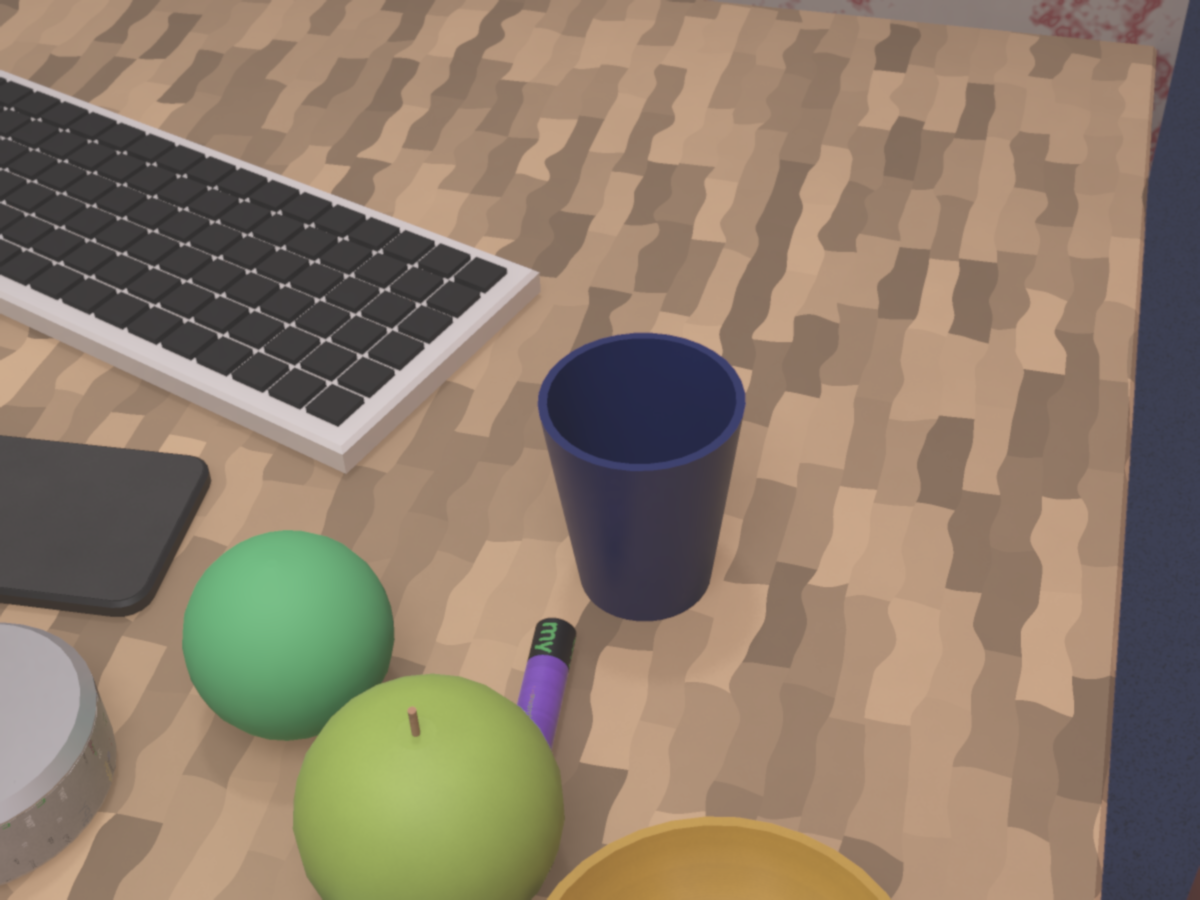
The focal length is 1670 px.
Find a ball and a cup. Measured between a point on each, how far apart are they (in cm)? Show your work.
Ball: at (286, 633), depth ≈ 49.9 cm
Cup: at (643, 509), depth ≈ 52.6 cm
Gap in the image plane ≈ 11.4 cm
Depth gap = 52.6 − 49.9 = 2.7 cm
Distance = √(gap in the image plane² + depth gap²) = √(11.4² + 2.7²) = 11.7 cm
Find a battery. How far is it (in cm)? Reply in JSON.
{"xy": [547, 674], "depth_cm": 54.1}
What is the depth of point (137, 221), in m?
0.73
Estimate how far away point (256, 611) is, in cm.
50.1
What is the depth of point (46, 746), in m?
0.50
